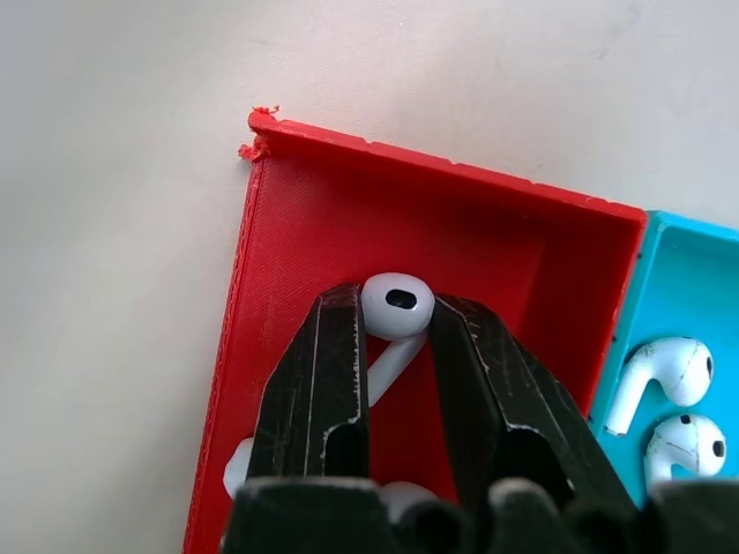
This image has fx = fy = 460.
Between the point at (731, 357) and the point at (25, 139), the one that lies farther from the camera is the point at (731, 357).
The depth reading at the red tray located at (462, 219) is 11 centimetres.
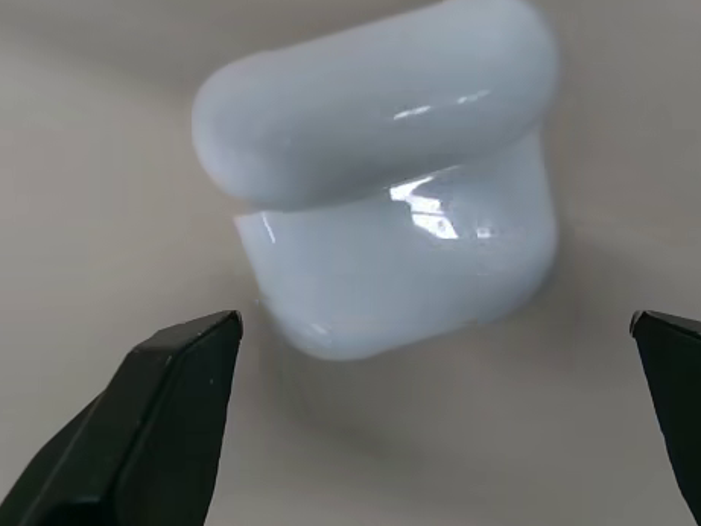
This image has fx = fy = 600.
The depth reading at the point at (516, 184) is 10 centimetres.
